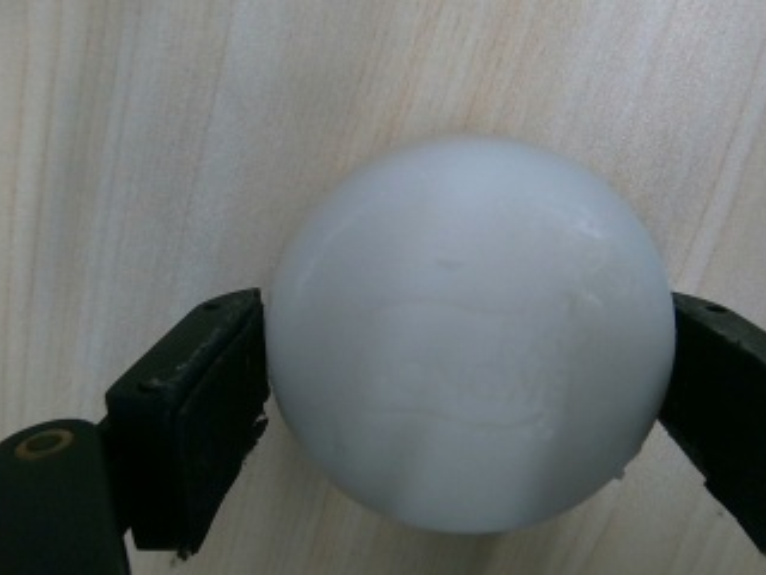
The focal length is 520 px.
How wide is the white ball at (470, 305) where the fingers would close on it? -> 57 mm.
